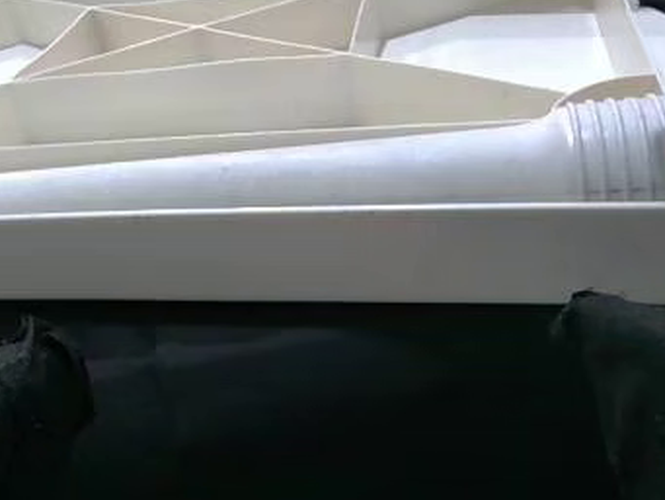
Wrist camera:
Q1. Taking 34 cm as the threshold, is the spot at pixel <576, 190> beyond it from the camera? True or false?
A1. false

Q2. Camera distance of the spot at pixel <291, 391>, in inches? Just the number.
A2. 9.3

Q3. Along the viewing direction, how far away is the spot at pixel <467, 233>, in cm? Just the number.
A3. 21.2

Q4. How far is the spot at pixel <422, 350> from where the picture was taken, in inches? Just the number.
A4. 9.2

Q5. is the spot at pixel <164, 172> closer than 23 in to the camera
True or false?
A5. true

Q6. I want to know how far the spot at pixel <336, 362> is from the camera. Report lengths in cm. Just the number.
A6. 23.6

